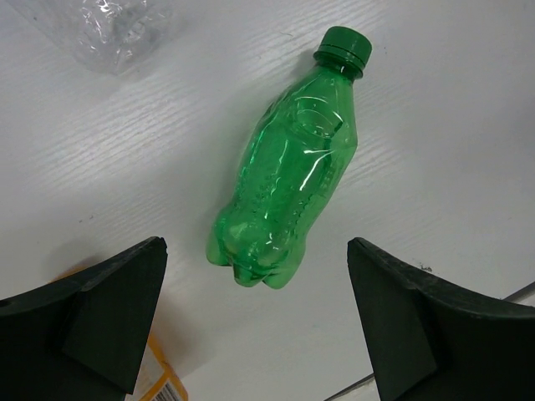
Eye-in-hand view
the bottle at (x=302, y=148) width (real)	58 millimeters.
